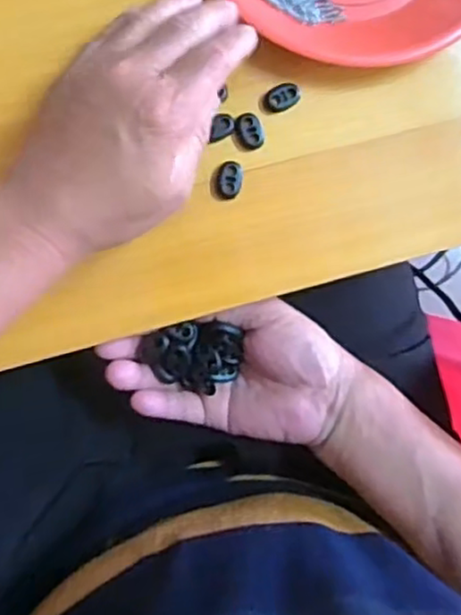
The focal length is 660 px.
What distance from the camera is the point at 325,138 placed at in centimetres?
37.8

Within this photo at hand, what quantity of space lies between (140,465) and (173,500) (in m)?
0.032

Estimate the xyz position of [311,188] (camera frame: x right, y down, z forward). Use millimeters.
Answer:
(47, -72, 384)

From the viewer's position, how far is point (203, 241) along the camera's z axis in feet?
1.305

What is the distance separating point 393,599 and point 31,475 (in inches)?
8.92

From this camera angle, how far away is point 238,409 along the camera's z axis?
0.425 metres

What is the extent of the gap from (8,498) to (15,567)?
3.9 cm

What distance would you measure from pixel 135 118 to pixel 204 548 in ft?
0.753

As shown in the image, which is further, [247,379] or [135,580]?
[247,379]

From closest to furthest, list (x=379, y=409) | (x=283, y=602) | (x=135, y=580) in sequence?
(x=283, y=602)
(x=135, y=580)
(x=379, y=409)

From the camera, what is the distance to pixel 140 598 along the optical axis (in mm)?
358

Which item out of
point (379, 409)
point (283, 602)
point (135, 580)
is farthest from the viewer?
point (379, 409)

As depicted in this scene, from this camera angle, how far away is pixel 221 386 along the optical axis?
435 millimetres

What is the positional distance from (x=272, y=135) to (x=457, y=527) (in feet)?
0.782

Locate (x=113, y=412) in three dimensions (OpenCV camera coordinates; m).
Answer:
(-0.081, 0.067, 0.464)

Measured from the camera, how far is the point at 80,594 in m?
0.389

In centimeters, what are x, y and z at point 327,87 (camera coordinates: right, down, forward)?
(5.7, -13.2, 37.7)

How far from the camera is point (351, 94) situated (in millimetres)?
375

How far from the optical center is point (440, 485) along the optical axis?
1.306ft

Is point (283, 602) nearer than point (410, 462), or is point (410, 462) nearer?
point (283, 602)

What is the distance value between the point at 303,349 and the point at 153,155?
16.6 centimetres

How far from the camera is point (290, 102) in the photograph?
14.88 inches
